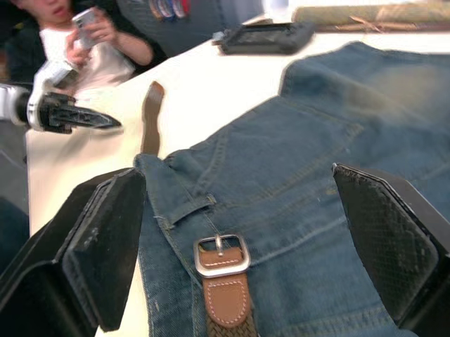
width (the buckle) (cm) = 4
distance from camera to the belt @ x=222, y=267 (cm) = 20
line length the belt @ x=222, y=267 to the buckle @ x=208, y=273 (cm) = 1
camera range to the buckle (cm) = 20
